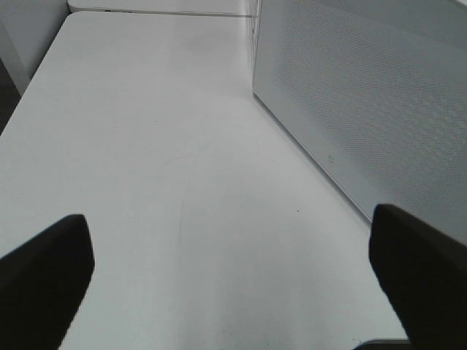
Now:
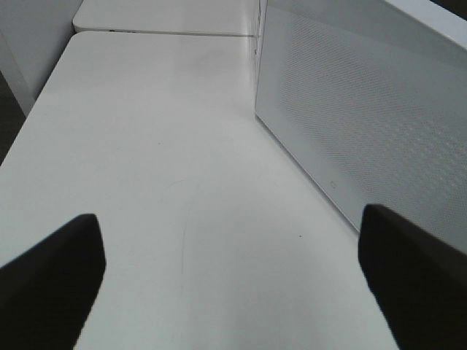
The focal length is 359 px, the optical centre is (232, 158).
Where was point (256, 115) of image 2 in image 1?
[254, 93]
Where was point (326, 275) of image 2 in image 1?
[323, 248]
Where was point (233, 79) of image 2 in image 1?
[231, 58]
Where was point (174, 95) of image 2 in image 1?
[171, 74]
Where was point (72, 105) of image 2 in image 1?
[68, 84]
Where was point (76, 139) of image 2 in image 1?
[72, 117]
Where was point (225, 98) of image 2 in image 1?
[223, 78]
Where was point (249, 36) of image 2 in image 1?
[246, 16]
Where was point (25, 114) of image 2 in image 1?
[20, 93]
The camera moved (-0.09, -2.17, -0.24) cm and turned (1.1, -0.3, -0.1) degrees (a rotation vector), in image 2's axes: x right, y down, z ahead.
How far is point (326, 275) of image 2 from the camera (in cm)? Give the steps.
In image 1: (323, 248)
Lens distortion: small
Without the rotation = (323, 248) rotated by (-1.1, 0.3, 0.1) degrees = (325, 256)
Shift in y = 256 - 275 = -19 px
Pixels from centre = 256 - 158 = 98 px
Depth = (focal length * move down - pixels from centre * move ahead) / shift = (359 * (-2.17) - 98 * (-0.24)) / (-19) = (-779.03 - (-23.52)) / (-19) = -755.51 / (-19) = 39.8 cm
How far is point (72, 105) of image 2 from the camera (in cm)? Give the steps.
In image 1: (68, 84)
Lens distortion: small
Without the rotation = (68, 84) rotated by (-1.1, 0.3, 0.1) degrees = (71, 91)
Shift in y = 91 - 105 = -14 px
Pixels from centre = 91 - 158 = -67 px
Depth = (focal length * move down - pixels from centre * move ahead) / shift = (359 * (-2.17) - (-67) * (-0.24)) / (-14) = (-779.03 - 16.08) / (-14) = -795.11 / (-14) = 56.8 cm
